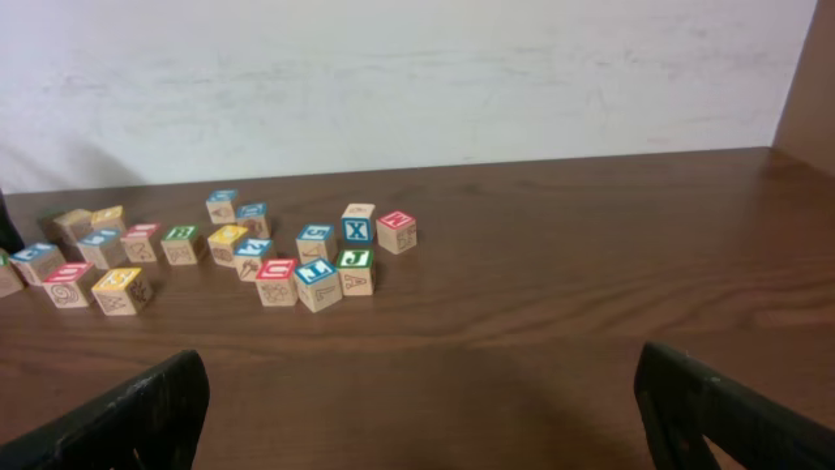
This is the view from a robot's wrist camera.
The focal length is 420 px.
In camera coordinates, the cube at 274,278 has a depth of 0.359 metres.
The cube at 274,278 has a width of 0.034 metres.
